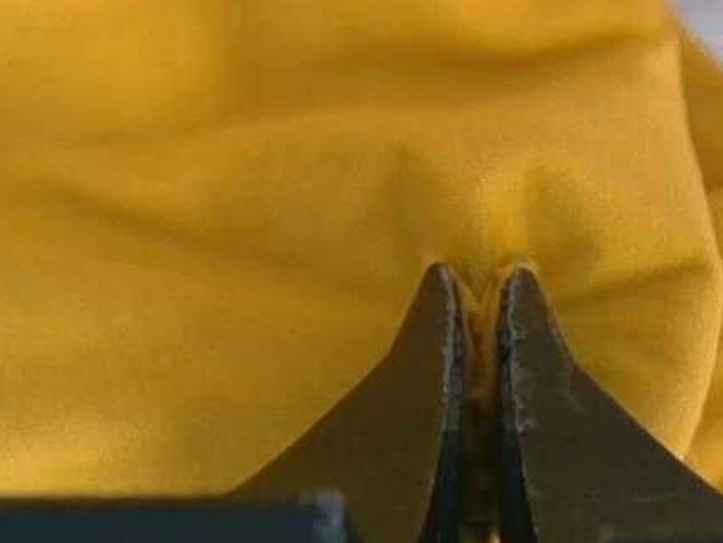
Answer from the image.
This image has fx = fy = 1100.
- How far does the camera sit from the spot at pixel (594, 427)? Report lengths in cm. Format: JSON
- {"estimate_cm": 9.0}
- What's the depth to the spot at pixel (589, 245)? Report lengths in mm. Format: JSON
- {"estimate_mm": 138}
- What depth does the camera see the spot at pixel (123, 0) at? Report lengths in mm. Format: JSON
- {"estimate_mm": 164}
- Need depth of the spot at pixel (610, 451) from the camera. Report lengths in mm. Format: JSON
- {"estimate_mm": 85}
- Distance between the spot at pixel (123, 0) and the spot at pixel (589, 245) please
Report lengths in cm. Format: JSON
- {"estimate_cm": 7.9}
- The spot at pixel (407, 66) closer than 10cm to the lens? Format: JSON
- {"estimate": false}
